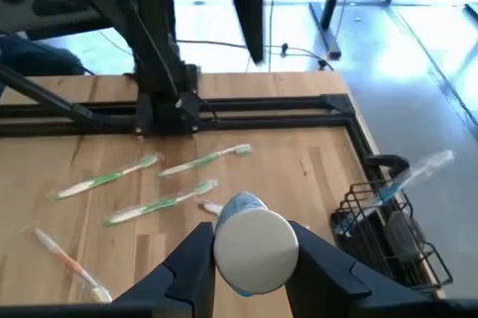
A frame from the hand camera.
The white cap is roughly 0.9 inches across.
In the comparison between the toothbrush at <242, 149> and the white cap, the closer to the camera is the white cap.
